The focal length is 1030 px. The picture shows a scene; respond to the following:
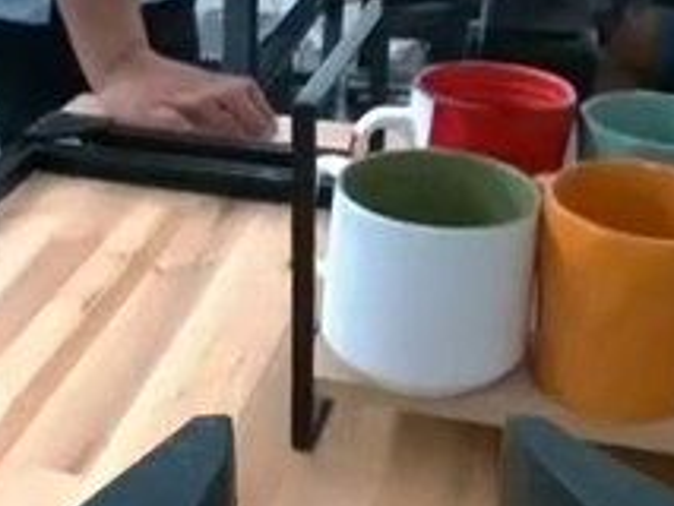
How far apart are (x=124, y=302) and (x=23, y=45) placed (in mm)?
624

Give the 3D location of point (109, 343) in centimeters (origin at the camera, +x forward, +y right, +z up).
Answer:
(59.3, -13.4, -5.3)

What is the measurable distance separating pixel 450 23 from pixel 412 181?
0.328ft

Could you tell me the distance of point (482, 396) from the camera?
0.486 m

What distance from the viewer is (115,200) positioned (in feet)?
2.536

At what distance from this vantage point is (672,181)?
0.487 metres

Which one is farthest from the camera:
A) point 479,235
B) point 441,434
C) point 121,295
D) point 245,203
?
point 245,203

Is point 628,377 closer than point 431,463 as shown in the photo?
Yes

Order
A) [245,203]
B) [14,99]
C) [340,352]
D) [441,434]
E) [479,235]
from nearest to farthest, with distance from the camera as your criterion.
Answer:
[479,235], [340,352], [441,434], [245,203], [14,99]

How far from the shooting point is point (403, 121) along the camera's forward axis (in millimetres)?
561

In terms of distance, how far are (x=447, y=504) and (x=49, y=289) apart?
11.92 inches

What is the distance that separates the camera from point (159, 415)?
535 millimetres

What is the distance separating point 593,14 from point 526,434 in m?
0.303

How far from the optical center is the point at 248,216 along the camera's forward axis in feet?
2.497

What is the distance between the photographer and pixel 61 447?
0.505 meters

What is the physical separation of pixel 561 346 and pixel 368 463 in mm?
114

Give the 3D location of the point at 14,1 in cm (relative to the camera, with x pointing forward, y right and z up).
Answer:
(113.5, -36.1, 28.0)

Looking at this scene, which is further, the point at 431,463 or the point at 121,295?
the point at 121,295

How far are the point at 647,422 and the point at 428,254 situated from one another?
13.3cm

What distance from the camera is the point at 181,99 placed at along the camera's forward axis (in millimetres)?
892

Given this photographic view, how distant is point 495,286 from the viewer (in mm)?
454

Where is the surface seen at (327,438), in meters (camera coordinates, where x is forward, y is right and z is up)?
(0.527, -0.005, -0.096)

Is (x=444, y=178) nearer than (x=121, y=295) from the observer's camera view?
Yes
